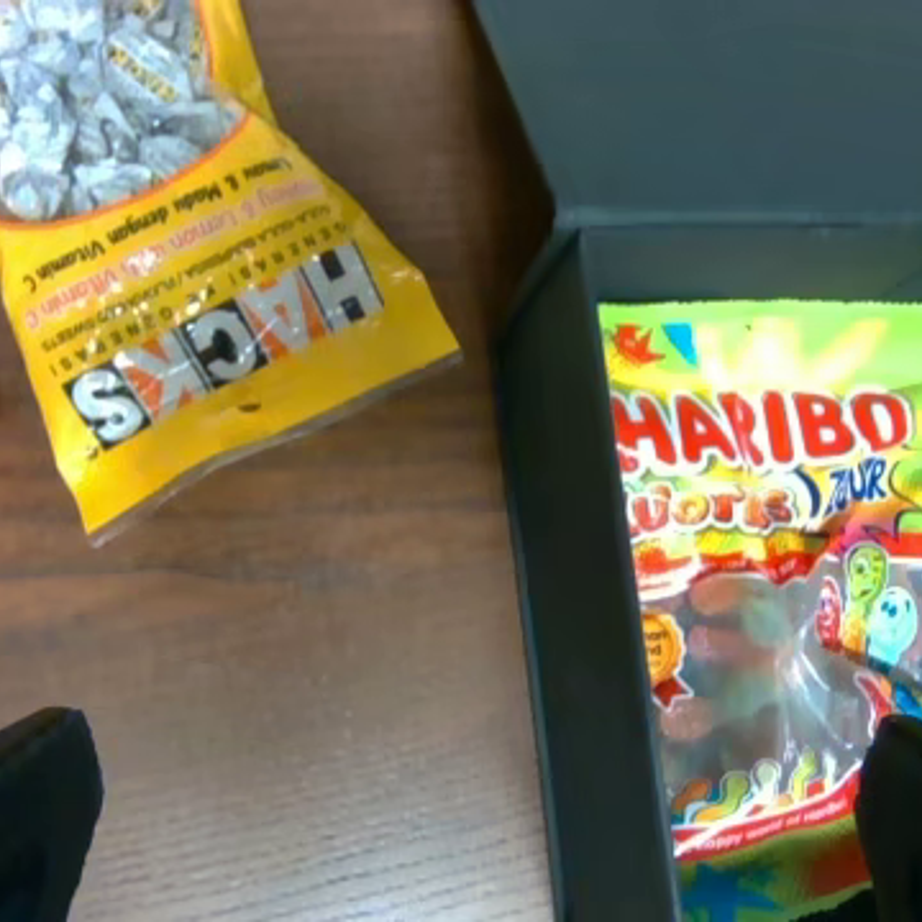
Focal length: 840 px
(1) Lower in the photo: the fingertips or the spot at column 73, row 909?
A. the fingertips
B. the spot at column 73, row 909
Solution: B
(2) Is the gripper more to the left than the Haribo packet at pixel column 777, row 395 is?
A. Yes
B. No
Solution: A
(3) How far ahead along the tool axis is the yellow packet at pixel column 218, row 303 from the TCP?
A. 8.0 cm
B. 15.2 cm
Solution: B
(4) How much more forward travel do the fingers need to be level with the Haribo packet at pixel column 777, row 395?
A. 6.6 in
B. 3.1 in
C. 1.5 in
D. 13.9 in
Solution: A
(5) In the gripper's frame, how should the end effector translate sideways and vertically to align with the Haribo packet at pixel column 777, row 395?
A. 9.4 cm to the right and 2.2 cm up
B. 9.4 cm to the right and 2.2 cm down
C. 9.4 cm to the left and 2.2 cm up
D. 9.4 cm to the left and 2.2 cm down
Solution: B
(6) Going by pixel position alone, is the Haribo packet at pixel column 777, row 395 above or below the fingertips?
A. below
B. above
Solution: B
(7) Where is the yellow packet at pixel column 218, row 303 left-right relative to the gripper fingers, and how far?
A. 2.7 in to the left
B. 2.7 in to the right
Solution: A
